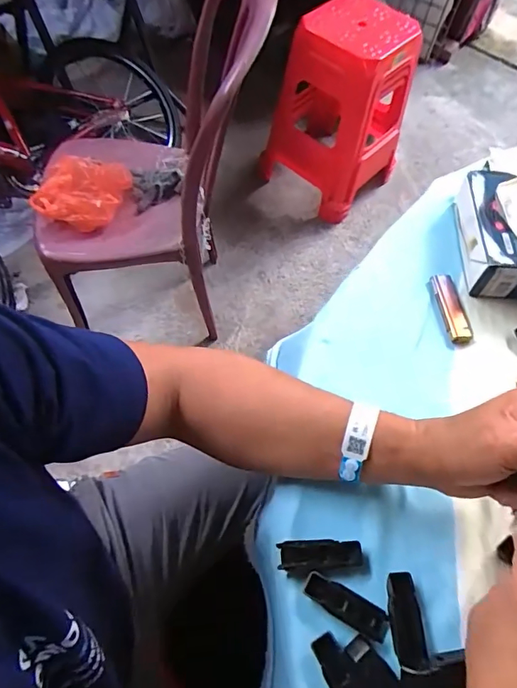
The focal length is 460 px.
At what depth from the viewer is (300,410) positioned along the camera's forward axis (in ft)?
1.246

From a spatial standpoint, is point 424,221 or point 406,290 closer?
point 406,290

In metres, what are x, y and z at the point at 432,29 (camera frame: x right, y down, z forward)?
(0.865, -1.563, 2.281)

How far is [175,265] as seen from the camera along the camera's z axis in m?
1.473

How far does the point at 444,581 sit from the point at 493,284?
299mm

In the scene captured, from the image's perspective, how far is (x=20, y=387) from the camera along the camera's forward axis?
11.46 inches

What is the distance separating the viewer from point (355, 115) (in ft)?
4.905

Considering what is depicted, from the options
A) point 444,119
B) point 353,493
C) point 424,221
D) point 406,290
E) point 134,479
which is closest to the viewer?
point 353,493

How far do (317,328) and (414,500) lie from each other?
0.192m

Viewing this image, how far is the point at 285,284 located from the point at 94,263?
718 mm

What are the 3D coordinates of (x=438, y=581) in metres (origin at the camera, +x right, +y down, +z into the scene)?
(0.145, 0.191, 0.369)

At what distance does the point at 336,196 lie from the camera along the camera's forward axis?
1.609 meters

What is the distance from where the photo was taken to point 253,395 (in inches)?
15.28

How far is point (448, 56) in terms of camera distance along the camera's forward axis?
2385 millimetres

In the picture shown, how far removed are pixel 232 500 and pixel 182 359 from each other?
1.132ft

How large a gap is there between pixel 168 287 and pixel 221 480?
0.966 meters

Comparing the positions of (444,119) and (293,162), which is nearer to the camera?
(293,162)

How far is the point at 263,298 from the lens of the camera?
1.555m

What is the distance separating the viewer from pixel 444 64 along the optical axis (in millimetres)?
2409

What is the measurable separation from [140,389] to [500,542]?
0.326 m

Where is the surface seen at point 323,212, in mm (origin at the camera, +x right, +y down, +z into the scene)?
(239, -484, 1688)

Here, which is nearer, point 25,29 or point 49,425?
point 49,425

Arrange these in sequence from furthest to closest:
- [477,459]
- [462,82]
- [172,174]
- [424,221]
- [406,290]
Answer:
[462,82] → [172,174] → [424,221] → [406,290] → [477,459]
